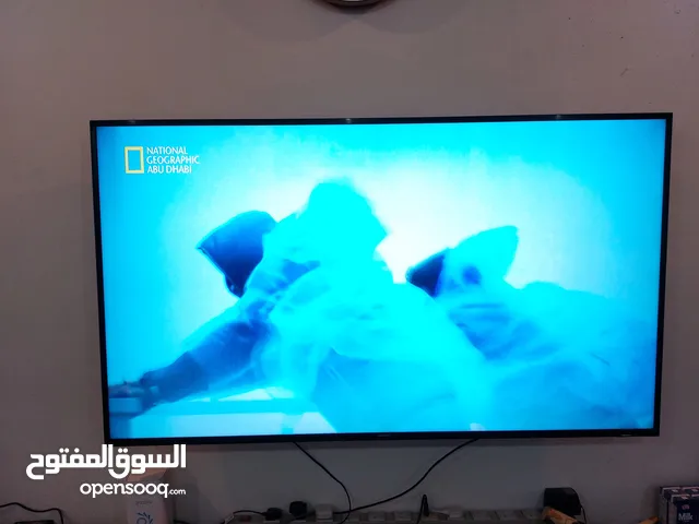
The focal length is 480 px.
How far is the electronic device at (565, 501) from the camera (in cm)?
125.0
